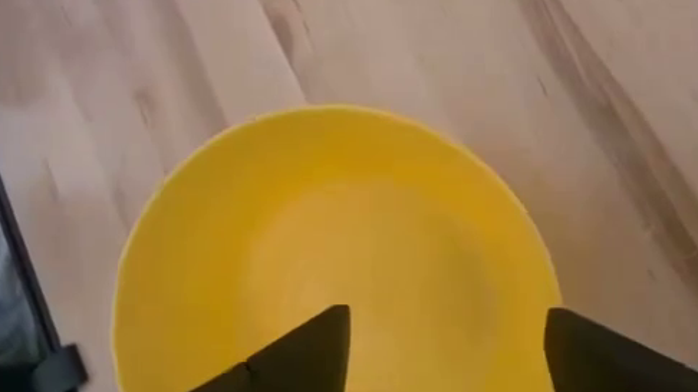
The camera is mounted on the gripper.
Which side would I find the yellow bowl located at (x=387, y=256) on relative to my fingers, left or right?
left
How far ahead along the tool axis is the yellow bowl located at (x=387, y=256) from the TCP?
2.5 in
